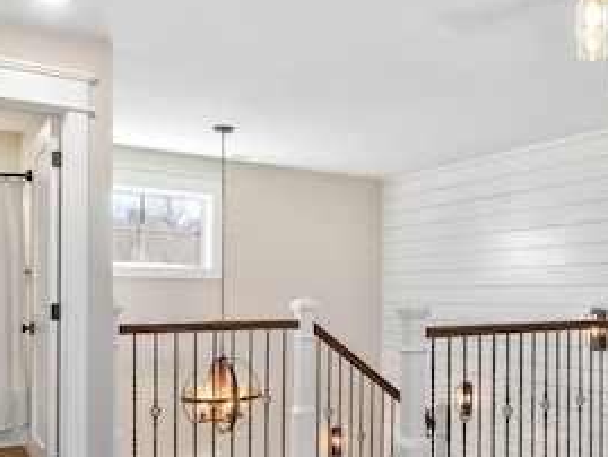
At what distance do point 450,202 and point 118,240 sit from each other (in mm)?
3090

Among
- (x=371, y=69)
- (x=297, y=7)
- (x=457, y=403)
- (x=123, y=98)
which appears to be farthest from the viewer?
(x=457, y=403)

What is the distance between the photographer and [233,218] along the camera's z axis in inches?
280

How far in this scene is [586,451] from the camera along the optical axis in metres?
4.94

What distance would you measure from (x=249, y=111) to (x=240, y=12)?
70.4 inches

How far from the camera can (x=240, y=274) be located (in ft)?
23.3

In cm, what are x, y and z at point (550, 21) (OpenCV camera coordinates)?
(117, -98, 319)

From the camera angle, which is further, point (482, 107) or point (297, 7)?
point (482, 107)

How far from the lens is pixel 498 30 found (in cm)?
335

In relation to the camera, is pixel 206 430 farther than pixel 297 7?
Yes

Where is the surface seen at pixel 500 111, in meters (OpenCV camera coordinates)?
(1.40, -0.83, 4.80)

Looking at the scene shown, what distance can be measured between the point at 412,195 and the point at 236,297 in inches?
82.2

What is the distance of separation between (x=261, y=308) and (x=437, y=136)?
265 cm

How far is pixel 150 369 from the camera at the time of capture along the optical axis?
680 centimetres

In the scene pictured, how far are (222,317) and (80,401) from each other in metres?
3.18

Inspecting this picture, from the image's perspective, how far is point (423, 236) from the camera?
709 cm

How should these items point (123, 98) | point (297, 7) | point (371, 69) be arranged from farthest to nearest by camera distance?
point (123, 98) → point (371, 69) → point (297, 7)

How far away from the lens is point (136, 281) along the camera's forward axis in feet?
21.9

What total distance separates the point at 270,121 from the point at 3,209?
2.11 m

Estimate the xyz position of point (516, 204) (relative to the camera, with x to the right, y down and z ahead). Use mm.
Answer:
(1863, -215, 5859)

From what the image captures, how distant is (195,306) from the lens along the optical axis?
6.85m

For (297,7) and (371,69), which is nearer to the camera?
(297,7)

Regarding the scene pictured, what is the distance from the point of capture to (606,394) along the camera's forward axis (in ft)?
15.4
